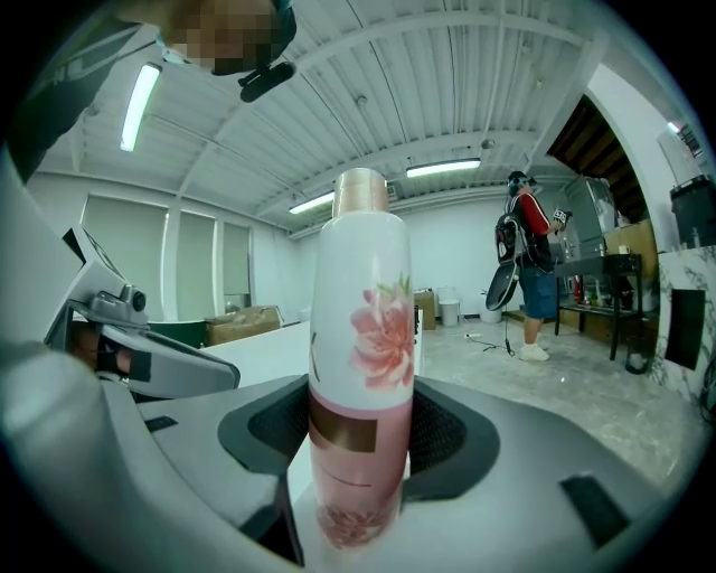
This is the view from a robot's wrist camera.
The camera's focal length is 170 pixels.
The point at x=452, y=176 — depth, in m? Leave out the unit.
2.82
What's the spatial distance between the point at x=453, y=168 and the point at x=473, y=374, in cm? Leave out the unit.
279
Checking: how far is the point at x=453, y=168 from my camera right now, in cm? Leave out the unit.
211
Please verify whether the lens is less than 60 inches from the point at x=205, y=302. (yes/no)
No
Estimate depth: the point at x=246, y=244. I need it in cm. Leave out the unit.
341
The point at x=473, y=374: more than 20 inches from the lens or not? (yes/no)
Yes
